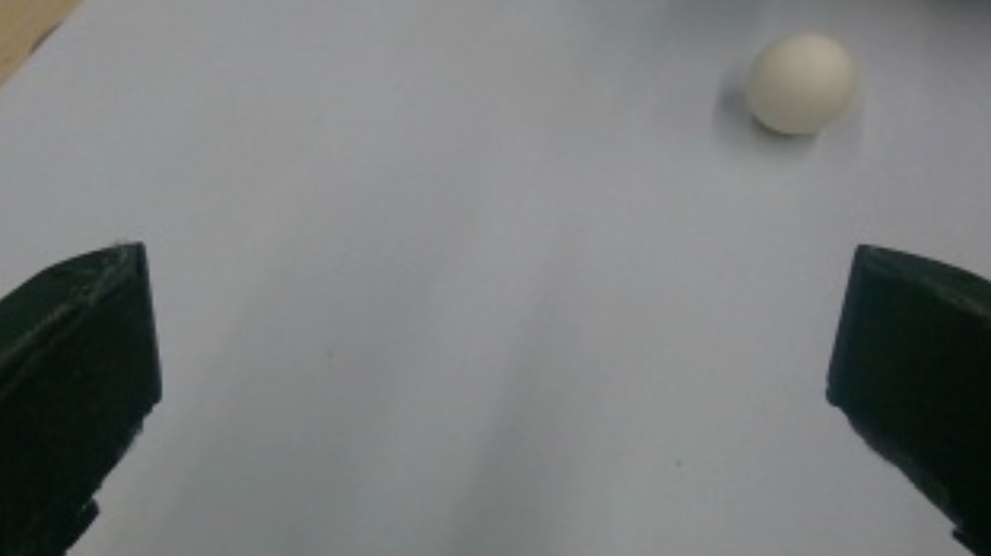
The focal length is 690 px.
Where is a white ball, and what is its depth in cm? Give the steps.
Pixel: (805, 71)
Edges: (766, 50), (833, 117)
Apparent size = sqrt((833 - 766)**2 + (117 - 50)**2) = 95 px
Actual size ~ 3.7 cm
Distance = focal length * actual size / apparent size = 690 * 3.7 / 95 = 26.9 cm
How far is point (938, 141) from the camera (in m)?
0.279
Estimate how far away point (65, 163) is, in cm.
33.6
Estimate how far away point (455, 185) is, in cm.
29.9
